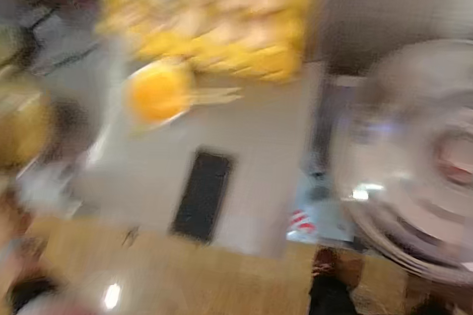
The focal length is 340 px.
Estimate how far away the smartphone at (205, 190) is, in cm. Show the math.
Edges: (218, 153), (190, 238)
Actual span parallel to the image plane ≈ 16.1 cm
Span in pixels = √((218 − 190)² + (238 − 153)²) = 89 px
Depth = focal length × actual span ÷ span in pixels = 340 × 16.1 ÷ 89 = 61.5 cm
